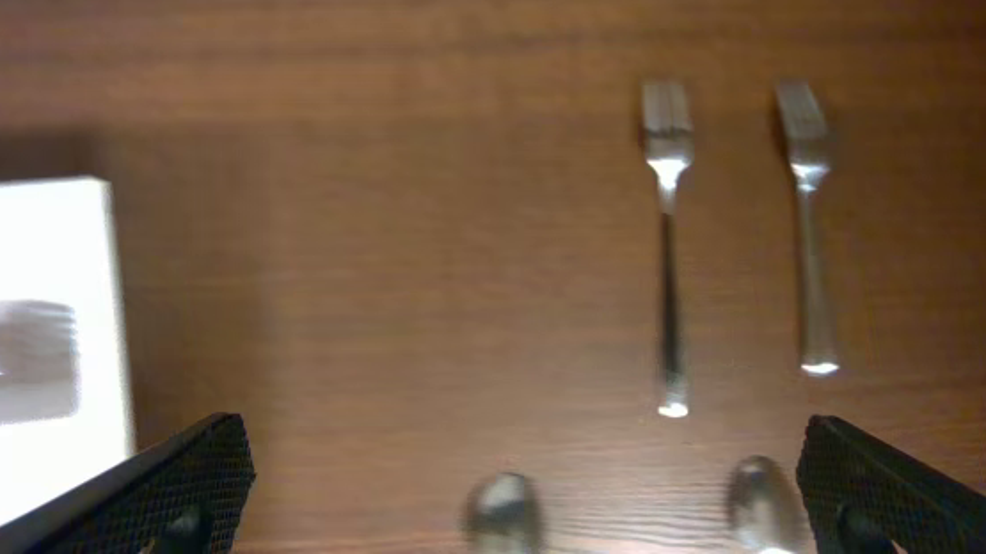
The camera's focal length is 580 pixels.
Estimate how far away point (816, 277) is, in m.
0.365
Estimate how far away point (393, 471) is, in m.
0.336
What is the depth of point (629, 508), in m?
0.349
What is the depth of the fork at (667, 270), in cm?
35.9
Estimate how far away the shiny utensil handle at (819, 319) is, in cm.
37.1
